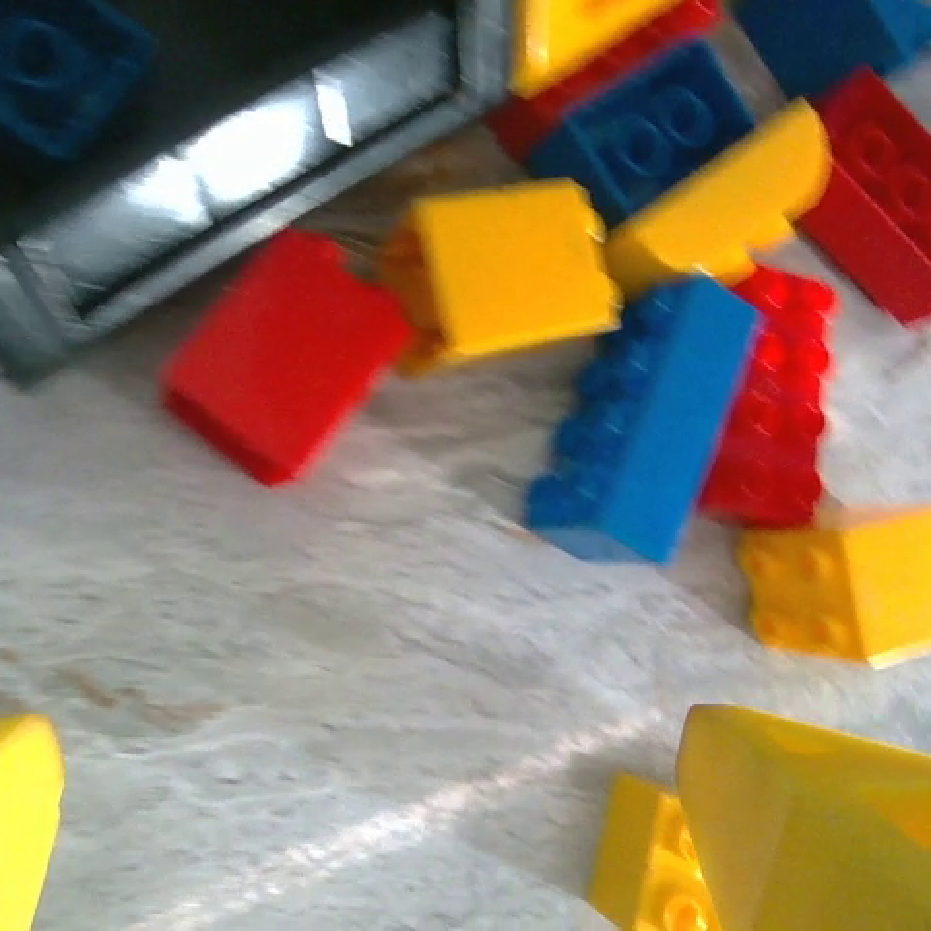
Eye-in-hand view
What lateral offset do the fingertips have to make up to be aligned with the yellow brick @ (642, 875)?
I'd say 6.3 cm to the right.

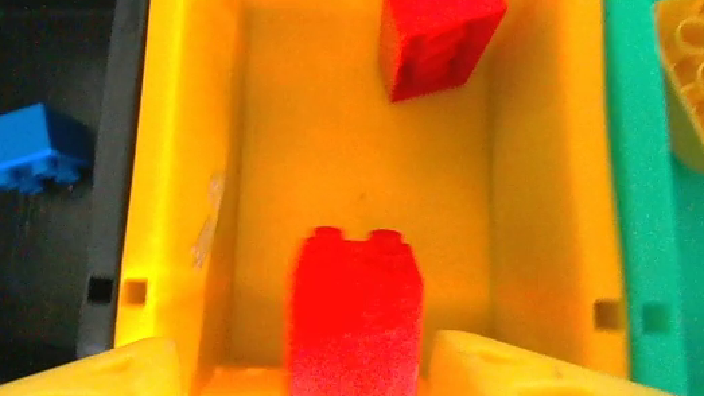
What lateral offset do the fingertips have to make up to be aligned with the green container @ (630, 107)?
I'd say 8.0 cm to the right.

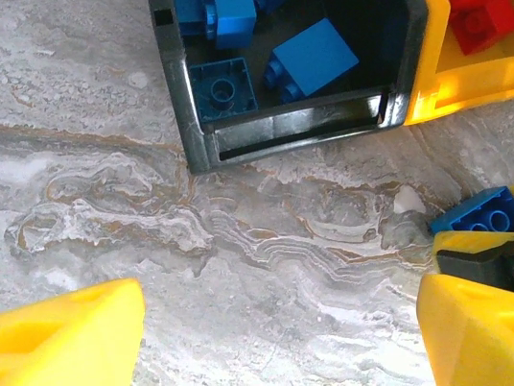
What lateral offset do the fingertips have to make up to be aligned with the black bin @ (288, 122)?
I'd say 0.5 cm to the right.

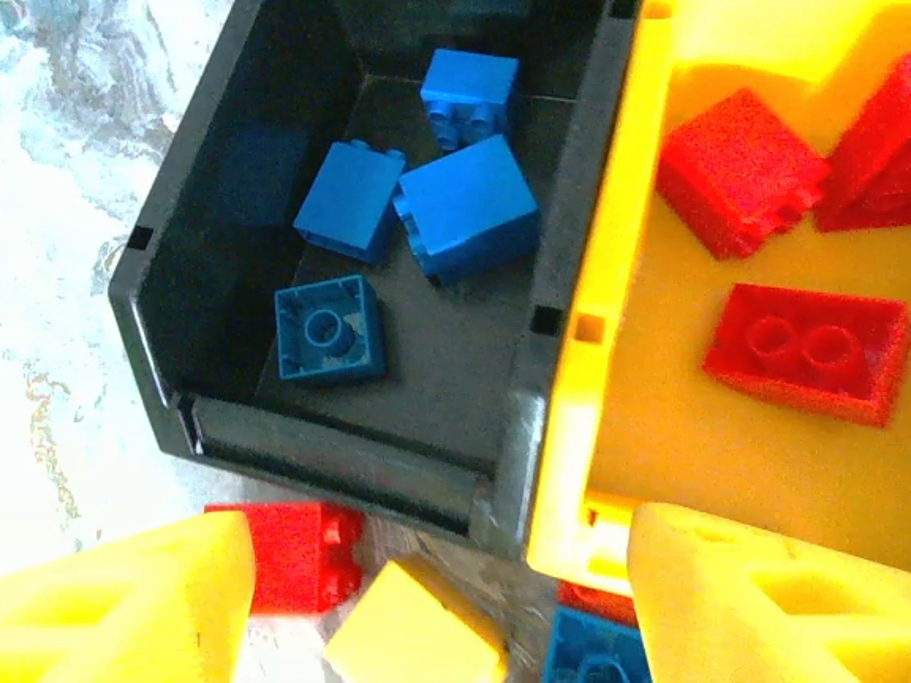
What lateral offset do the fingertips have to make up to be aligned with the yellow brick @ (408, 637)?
I'd say 0.8 cm to the left.

